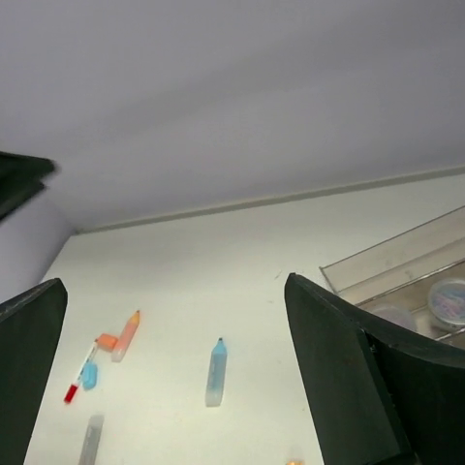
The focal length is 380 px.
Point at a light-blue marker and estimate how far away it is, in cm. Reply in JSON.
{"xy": [215, 387], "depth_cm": 54.5}
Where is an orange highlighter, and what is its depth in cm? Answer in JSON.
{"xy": [131, 326], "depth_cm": 70.6}
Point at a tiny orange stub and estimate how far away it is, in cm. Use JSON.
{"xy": [107, 341], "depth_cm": 70.1}
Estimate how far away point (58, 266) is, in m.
1.000
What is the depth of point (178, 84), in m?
0.692
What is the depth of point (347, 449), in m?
0.093
